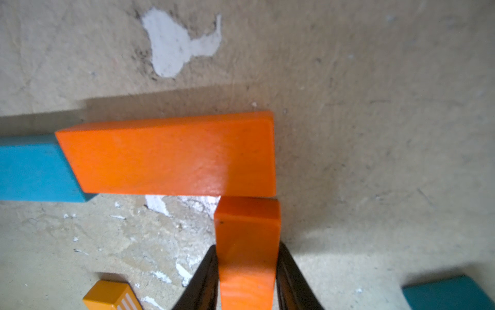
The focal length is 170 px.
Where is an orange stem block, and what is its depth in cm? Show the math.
Location: (248, 227)
Edges: (216, 253), (278, 253)
Apparent size = 278 - 216 = 62 px
True size ≈ 2.9 cm
Depth = focal length · true size / apparent size = 170 · 2.9 / 62 = 8.0 cm
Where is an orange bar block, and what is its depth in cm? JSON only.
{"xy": [172, 153], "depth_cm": 6.5}
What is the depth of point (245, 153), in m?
0.060
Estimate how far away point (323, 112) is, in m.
0.065
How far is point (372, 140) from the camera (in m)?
0.067
